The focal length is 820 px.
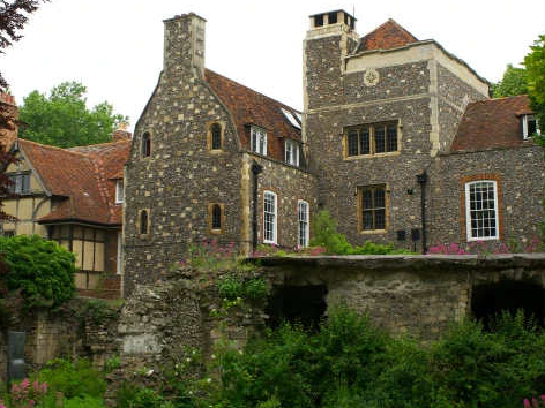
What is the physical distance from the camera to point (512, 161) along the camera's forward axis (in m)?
28.5

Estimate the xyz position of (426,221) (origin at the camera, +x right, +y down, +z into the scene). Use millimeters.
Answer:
(5645, 652, 30145)

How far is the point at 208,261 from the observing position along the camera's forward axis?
18.4m

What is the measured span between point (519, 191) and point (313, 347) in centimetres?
1412

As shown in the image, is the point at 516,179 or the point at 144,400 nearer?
the point at 144,400

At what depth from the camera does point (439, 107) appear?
101 feet

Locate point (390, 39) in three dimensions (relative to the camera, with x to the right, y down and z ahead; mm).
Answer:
(4689, -6520, 32444)

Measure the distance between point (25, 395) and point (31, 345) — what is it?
10.6 m

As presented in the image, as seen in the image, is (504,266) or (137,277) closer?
(504,266)

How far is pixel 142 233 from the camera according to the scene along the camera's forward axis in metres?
31.8

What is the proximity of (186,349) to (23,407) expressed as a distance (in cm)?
330

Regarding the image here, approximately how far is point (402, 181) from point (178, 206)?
27.9ft

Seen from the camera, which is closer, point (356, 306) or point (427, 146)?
point (356, 306)

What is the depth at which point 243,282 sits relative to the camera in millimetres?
17671

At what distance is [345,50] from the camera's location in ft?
107

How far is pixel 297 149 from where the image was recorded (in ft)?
109

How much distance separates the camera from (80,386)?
80.8 ft

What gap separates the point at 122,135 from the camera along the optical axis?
4381 cm

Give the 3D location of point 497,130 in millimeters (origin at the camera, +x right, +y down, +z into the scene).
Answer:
(8297, -2710, 30328)

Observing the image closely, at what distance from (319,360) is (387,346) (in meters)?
1.40

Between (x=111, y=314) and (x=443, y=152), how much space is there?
43.6 ft
